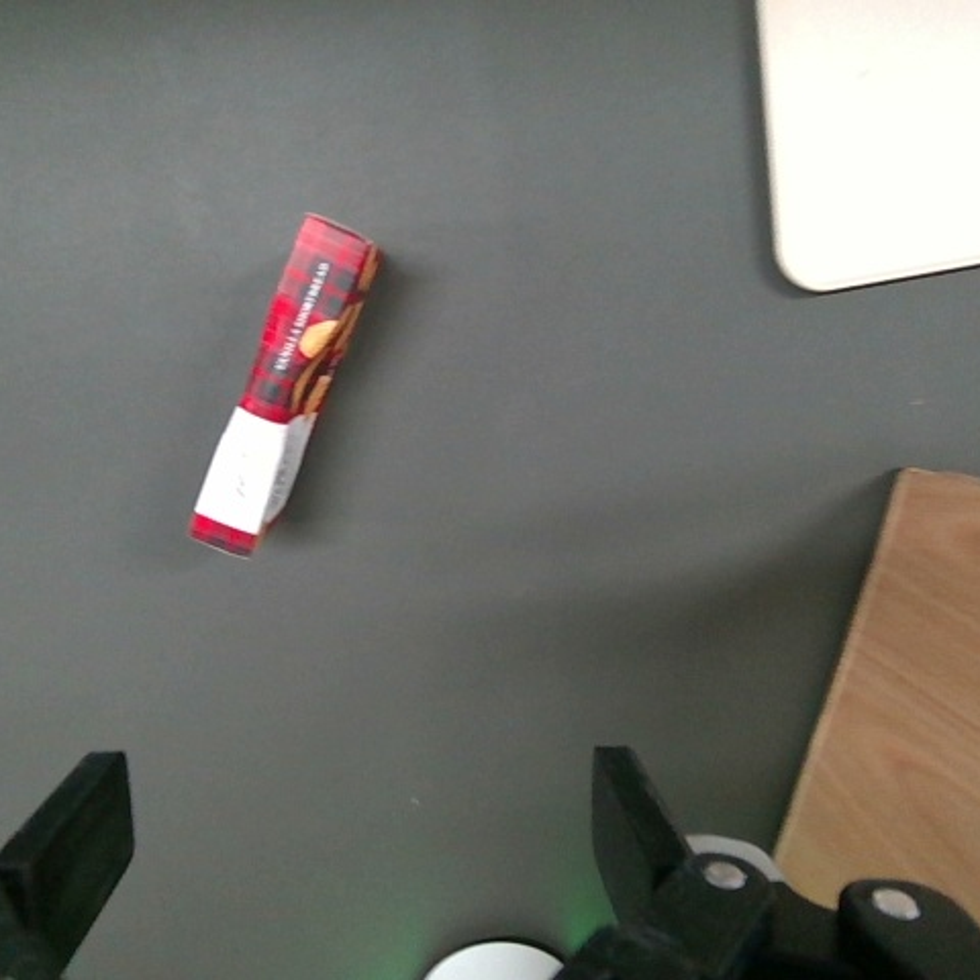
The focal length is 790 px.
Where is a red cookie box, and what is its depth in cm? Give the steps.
Pixel: (286, 388)
Opposite edges: (223, 550), (346, 227)
Apparent size = √((346 - 223)² + (550 - 227)²) = 346 px
Actual size ≈ 20.7 cm
Distance = focal length · actual size / apparent size = 790 · 20.7 / 346 = 47.3 cm
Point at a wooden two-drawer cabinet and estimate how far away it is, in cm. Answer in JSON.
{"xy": [952, 715], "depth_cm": 48.1}
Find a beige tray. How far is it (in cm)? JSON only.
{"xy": [917, 123], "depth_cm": 52.6}
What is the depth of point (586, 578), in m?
0.60
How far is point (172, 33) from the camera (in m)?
0.52
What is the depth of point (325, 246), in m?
0.46
